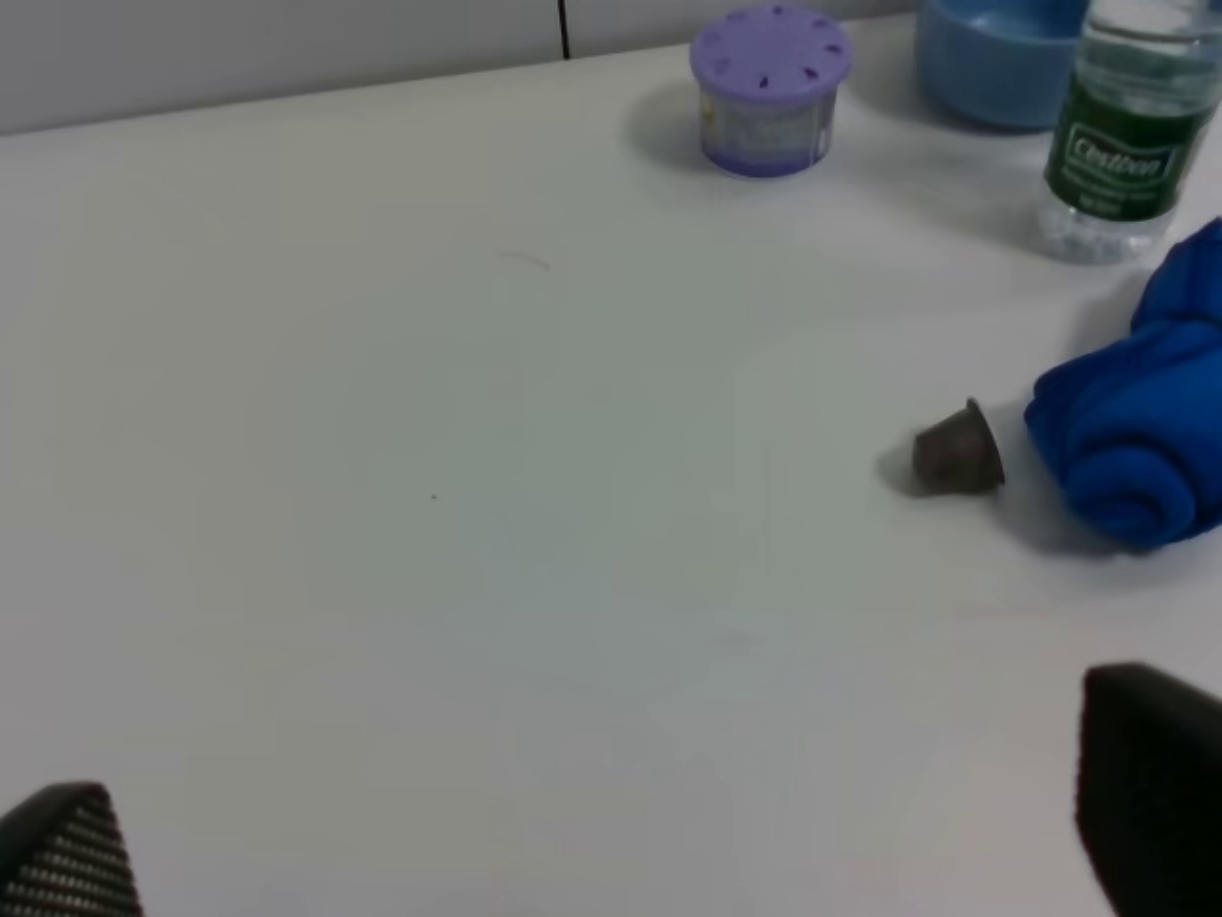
The Euclidean distance from the capsule at column 959, row 451 to the cloth at column 1137, row 430 measures 6 cm.
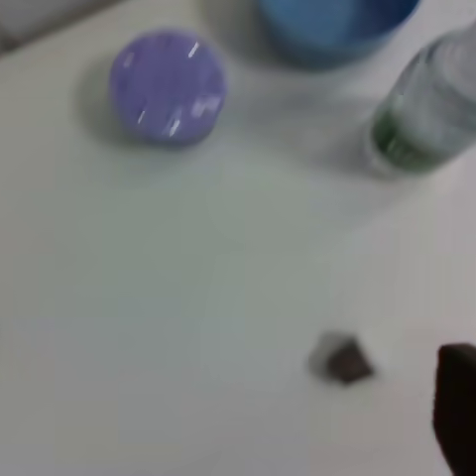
The Euclidean distance from the purple round container at column 167, row 86 to the small dark capsule at column 347, row 362 measures 20 cm.
